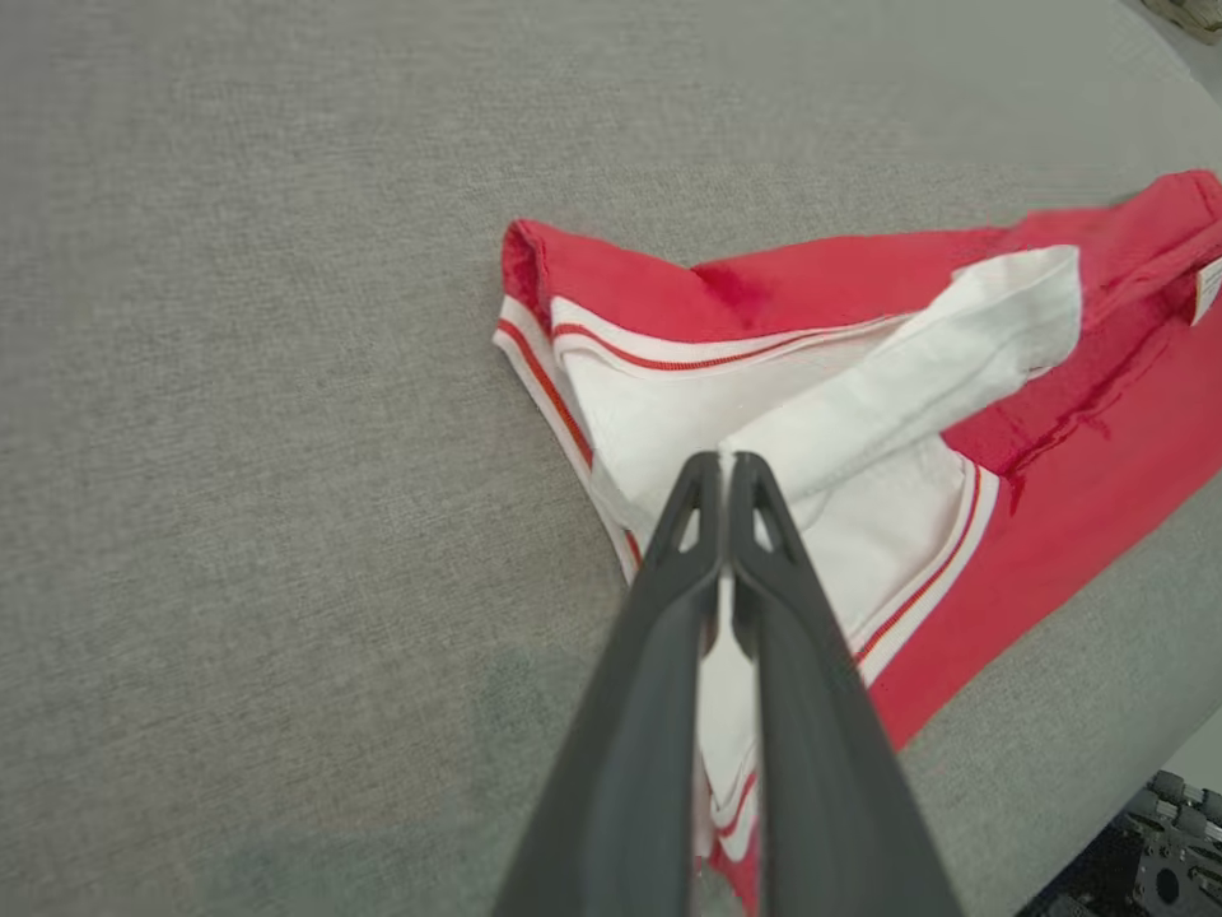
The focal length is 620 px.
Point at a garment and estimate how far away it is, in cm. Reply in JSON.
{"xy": [992, 386], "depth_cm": 15.2}
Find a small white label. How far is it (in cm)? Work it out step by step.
Pixel: (1213, 271)
Opposite edges: (1194, 323), (1217, 258)
Size in the image = √((1217 − 1194)² + (323 − 258)²) = 69 px
Actual size ≈ 3.7 cm
Depth = focal length × actual size ÷ size in the image = 620 × 3.7 ÷ 69 = 33.2 cm
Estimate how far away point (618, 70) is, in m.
0.271
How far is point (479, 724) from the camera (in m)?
0.170
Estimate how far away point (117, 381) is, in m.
0.166
